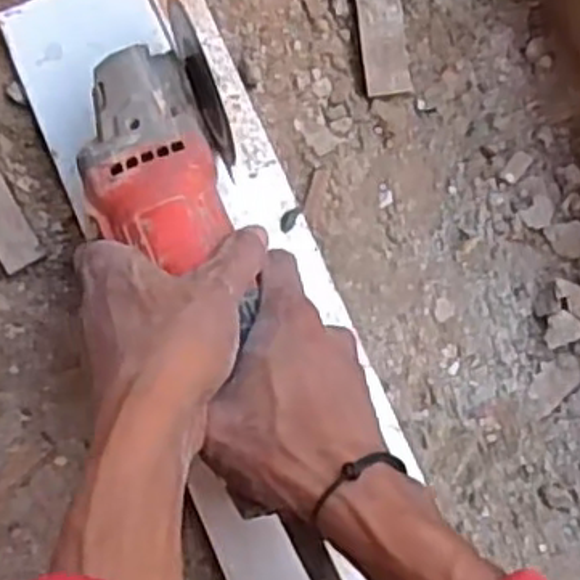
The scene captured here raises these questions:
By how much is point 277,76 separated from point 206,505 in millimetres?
254

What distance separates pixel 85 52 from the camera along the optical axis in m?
0.567

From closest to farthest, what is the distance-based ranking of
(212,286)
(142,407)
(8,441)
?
(142,407) < (212,286) < (8,441)

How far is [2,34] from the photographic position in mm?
568

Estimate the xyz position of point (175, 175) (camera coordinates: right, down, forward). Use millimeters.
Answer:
(-56, -56, 468)

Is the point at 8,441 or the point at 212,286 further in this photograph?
the point at 8,441

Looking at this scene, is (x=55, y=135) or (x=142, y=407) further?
(x=55, y=135)

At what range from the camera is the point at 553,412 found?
0.527 meters

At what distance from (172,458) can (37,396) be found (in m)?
0.202

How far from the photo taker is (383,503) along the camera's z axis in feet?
1.247

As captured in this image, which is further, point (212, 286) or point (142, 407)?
point (212, 286)

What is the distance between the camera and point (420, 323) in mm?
546

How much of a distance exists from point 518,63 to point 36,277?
31.2cm

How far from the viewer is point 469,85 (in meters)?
0.573

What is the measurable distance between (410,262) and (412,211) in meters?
0.031

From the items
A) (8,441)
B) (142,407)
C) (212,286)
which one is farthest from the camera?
(8,441)

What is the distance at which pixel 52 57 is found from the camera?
566 millimetres

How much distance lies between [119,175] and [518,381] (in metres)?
0.248

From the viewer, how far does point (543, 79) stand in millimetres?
557

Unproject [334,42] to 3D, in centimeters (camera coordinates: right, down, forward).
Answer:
(2.8, -15.2, 58.0)

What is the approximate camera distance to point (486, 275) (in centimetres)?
54.9

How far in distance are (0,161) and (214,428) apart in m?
0.240

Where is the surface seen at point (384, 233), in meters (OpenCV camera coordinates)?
(0.056, -0.033, 0.556)
